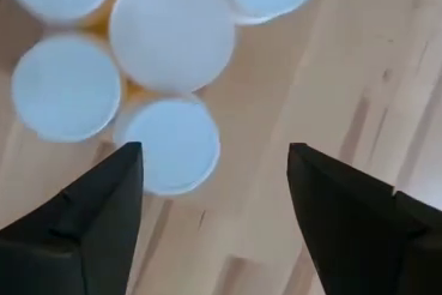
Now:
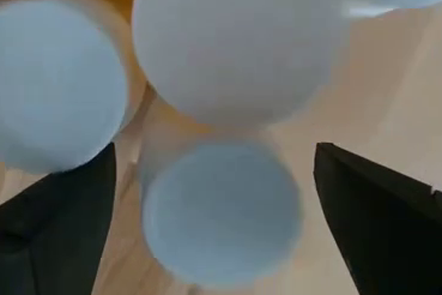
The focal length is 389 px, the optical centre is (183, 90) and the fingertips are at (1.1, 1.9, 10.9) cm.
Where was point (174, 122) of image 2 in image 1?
[136, 95]
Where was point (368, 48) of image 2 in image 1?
[270, 52]
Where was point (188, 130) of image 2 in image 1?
[146, 95]
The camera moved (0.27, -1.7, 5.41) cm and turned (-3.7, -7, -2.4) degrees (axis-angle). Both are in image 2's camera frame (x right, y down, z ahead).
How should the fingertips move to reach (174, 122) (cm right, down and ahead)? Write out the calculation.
Match in image 1: (136, 95)
Lens distortion: small
With the camera's turn undone = (136, 95) rotated by (3.7, 7, 2.4) degrees = (184, 69)
Disparity in y = 69 - 122 = -53 px
Pixels from centre = 69 - 90 = -21 px
Depth = (focal length · move down - pixels from centre · move ahead) / disparity = (389 · (-1.7) - (-21) · 5.41) / (-53) = (-661.3 - (-113.61)) / (-53) = -547.69 / (-53) = 10.3 cm
Right of the camera = (x - centre x) · depth / focal length = (174 - 183) · 10.3 / 389 = -0.2 cm
Down from the camera = (y - centre y) · depth / focal length = (122 - 90) · 10.3 / 389 = 0.8 cm
Offset = (right, down, depth) - fingertips = (-0.2, 0.8, 10.3) - (1.1, 1.9, 10.9) = (-1.3, -1.1, -0.6) cm
Between the fingers? maybe
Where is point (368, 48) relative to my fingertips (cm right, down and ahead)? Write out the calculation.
Match in image 1: (270, 52)
Lens distortion: small
With the camera's turn undone = (270, 52) rotated by (3.7, 7, 2.4) degrees = (325, 29)
Disparity in x = 325 - 368 = -43 px
Pixels from centre = 325 - 183 = 142 px
Depth = (focal length · move right - pixels from centre · move ahead) / disparity = (389 · 0.27 - 142 · 5.41) / (-43) = (105.03 - 768.22) / (-43) = -663.19 / (-43) = 15.4 cm
Right of the camera = (x - centre x) · depth / focal length = (368 - 183) · 15.4 / 389 = 7.3 cm
Down from the camera = (y - centre y) · depth / focal length = (48 - 90) · 15.4 / 389 = -1.7 cm
Offset = (right, down, depth) - fingertips = (7.3, -1.7, 15.4) - (1.1, 1.9, 10.9) = (6.2, -3.6, 4.5) cm
Between the fingers? no
